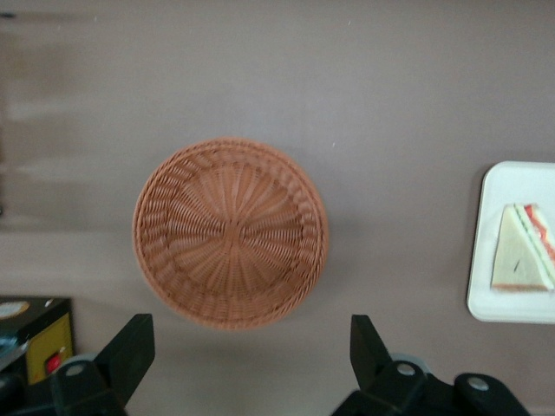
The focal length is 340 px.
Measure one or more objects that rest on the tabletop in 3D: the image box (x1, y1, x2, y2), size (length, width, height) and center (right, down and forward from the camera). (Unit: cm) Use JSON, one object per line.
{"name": "round wicker basket", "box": [133, 137, 329, 329], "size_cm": [28.2, 28.1, 5.6], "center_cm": [-6.9, 4.1, 52.9]}

